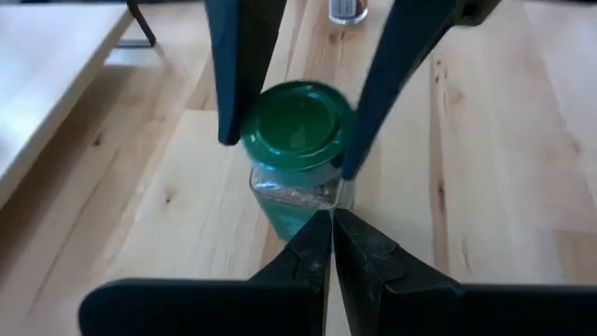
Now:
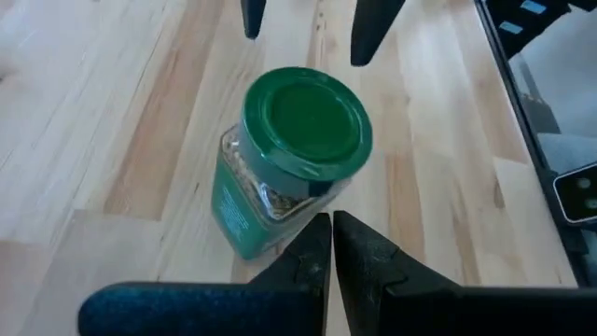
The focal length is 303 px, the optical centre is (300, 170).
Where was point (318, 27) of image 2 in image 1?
[437, 79]
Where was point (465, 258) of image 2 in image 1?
out of view
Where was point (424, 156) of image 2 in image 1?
out of view
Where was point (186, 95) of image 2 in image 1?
hidden
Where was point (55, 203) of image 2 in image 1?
hidden
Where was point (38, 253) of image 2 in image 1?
out of view
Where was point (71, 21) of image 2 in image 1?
[211, 134]
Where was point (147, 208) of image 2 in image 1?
hidden
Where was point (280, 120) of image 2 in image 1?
moved
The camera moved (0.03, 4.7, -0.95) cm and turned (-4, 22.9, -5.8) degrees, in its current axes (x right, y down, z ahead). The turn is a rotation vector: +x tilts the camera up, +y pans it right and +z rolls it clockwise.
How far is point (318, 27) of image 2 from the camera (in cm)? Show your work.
Same point in image 1: (437, 79)
Lens distortion: small
Corrected for the turn = (437, 79) rotated by (4, -22.9, 5.8) degrees = (318, 73)
Parallax in y = 73 - 27 = 46 px
Pixels from centre = 73 - 170 = -97 px
Depth = (focal length * move down - pixels from centre * move ahead) / parallax = (303 * 4.7 - (-97) * (-0.95)) / 46 = (1424.1 - 92.15) / 46 = 1331.95 / 46 = 29.0 cm
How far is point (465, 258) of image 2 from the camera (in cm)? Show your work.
Same point in image 1: out of view, so can't triangulate
Depth by eye ~ 22.2 cm
